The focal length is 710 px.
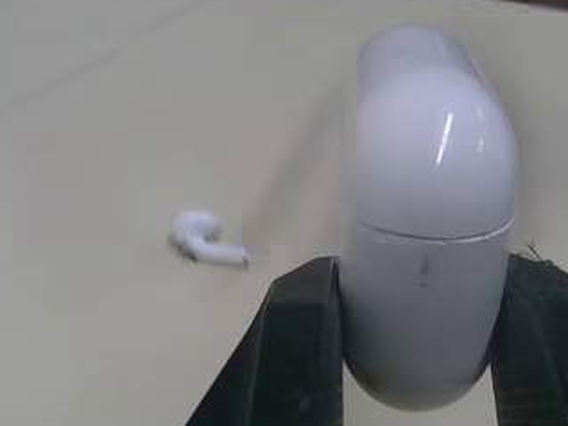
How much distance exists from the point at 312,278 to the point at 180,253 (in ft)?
0.555

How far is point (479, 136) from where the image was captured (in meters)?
0.073

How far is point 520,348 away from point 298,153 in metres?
0.247

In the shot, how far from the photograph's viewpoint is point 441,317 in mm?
77

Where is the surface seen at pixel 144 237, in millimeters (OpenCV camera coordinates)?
(-49, 9, 257)

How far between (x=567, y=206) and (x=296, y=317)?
0.242 meters

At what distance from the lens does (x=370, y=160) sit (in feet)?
0.247

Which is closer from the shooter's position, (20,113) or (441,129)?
(441,129)

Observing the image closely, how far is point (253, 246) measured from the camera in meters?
0.254

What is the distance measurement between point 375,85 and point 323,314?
27 millimetres

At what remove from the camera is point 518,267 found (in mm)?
81

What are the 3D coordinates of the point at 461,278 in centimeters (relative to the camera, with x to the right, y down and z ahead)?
(1.9, 0.7, 7.5)

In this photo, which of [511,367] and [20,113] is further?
[20,113]

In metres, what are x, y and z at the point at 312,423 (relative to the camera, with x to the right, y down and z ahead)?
(0.003, 0.019, 0.064)

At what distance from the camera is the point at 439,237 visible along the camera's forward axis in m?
0.073

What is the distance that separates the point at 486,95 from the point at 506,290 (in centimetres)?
2.3

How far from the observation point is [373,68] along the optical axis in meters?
0.085

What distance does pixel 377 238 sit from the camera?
7.5cm

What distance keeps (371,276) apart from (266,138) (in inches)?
9.98

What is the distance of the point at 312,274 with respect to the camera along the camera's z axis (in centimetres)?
8.6
